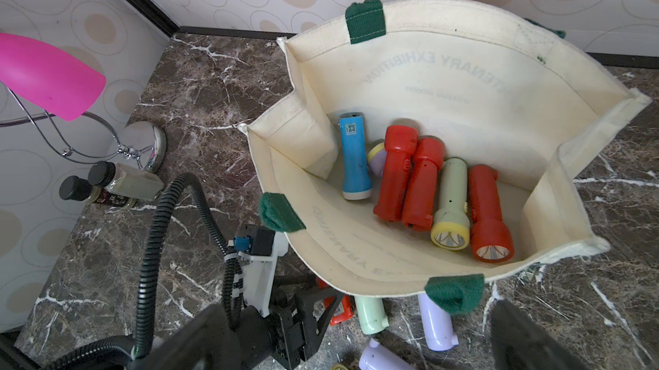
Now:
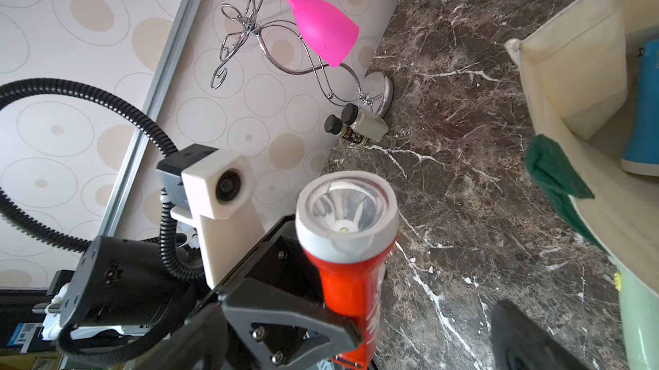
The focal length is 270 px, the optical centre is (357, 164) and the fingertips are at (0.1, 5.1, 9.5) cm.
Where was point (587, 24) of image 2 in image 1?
[290, 115]
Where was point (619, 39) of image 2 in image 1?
[317, 120]
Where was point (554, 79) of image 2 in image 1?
[284, 146]
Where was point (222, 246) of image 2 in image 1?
out of view
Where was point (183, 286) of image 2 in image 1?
out of view
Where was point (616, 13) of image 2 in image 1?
[305, 109]
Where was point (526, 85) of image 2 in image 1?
[257, 154]
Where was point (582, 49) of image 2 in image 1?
[294, 128]
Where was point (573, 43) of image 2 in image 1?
[286, 125]
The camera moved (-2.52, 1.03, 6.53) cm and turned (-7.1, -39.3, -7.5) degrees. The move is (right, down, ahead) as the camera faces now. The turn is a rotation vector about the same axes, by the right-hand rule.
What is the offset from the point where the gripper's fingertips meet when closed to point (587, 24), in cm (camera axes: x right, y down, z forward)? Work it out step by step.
In image 1: (290, 115)
Lens distortion: small
Without the rotation = (290, 115) rotated by (7.1, 39.3, 7.5) degrees = (497, 77)
Parallax in x = 497 − 587 = -90 px
Pixels from centre = 497 − 357 = 140 px
Depth = (focal length × move right − pixels from centre × move ahead) ÷ parallax = (270 × (-2.52) − 140 × 6.53) ÷ (-90) = (-680.4 − 914.2) ÷ (-90) = -1594.6 ÷ (-90) = 17.7 cm
Right of the camera ≈ 15.1 cm
Down from the camera ≈ -8.6 cm
Offset = (right, down, depth) − fingertips = (15.1, -8.6, 17.7) − (0.1, 5.1, 9.5) = (15.0, -13.7, 8.2) cm
Between the fingers? no
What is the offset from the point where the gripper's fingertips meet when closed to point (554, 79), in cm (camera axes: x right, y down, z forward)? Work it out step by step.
In image 1: (284, 146)
Lens distortion: small
Without the rotation = (284, 146) rotated by (7.1, 39.3, 7.5) degrees = (484, 111)
Parallax in x = 484 − 554 = -70 px
Pixels from centre = 484 − 357 = 127 px
Depth = (focal length × move right − pixels from centre × move ahead) ÷ parallax = (270 × (-2.52) − 127 × 6.53) ÷ (-70) = (-680.4 − 829.31) ÷ (-70) = -1509.71 ÷ (-70) = 21.6 cm
Right of the camera ≈ 15.8 cm
Down from the camera ≈ -6.3 cm
Offset = (right, down, depth) − fingertips = (15.8, -6.3, 21.6) − (0.1, 5.1, 9.5) = (15.7, -11.4, 12.1) cm
Between the fingers? no
